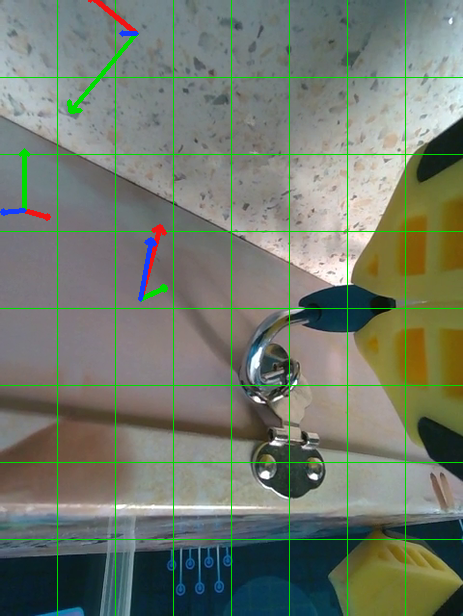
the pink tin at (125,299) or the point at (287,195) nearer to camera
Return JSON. {"answer": "pink tin at (125,299)"}
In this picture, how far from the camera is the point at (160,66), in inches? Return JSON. {"answer_in": 3}
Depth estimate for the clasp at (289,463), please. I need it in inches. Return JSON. {"answer_in": 3}
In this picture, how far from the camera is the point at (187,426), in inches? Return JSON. {"answer_in": 3}
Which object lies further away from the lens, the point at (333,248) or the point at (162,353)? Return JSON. {"answer": "point at (333,248)"}
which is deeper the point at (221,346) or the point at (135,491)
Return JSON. {"answer": "point at (221,346)"}
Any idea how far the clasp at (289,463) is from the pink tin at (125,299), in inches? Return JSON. {"answer_in": 2}
